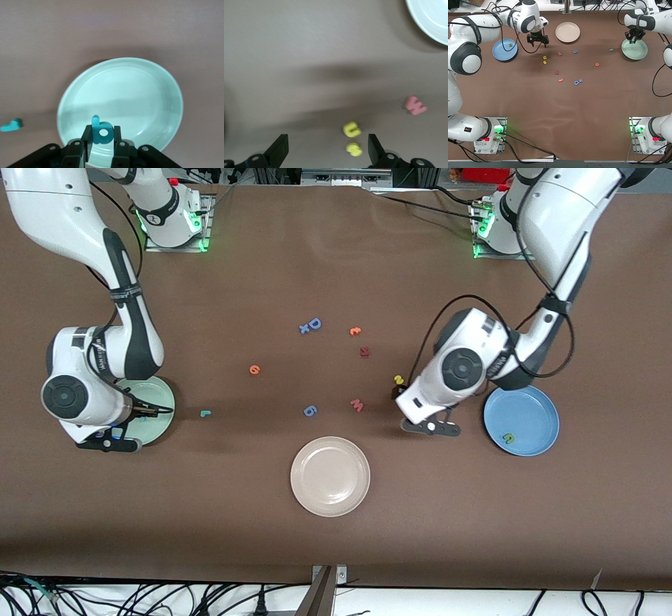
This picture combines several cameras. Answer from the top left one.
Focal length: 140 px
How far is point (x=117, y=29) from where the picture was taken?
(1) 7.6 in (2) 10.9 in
1

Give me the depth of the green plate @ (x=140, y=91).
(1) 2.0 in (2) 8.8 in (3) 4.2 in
2

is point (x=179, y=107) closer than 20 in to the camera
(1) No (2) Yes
2

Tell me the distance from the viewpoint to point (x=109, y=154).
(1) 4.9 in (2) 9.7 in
2

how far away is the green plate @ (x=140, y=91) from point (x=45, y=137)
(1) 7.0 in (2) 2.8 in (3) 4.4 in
1

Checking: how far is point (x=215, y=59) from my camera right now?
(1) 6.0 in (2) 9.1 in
2

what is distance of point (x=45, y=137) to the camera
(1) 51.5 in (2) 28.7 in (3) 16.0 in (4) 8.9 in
4

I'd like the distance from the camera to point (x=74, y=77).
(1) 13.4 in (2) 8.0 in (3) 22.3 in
2

